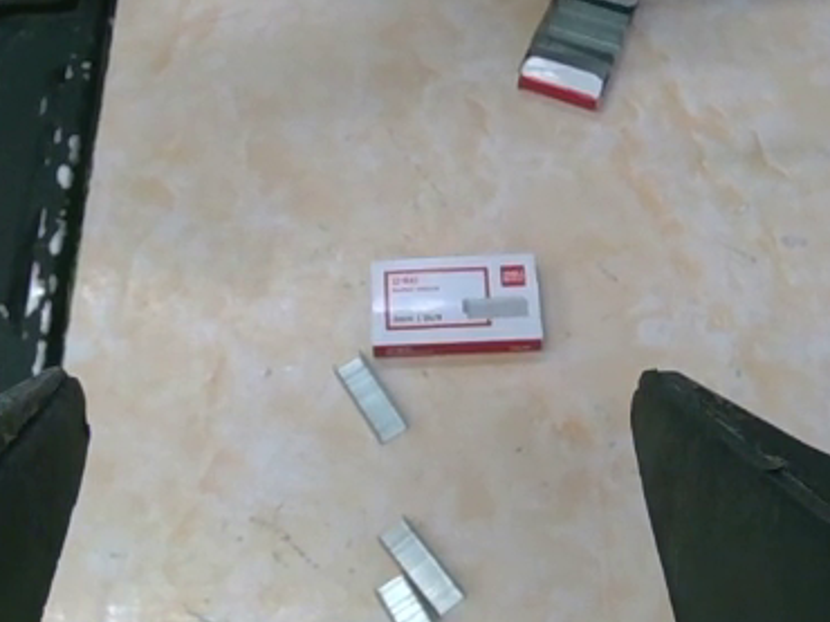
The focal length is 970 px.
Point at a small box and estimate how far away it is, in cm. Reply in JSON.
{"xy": [456, 302], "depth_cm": 39.6}
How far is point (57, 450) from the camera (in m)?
0.137
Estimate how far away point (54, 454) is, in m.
0.136
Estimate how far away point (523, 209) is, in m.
0.428
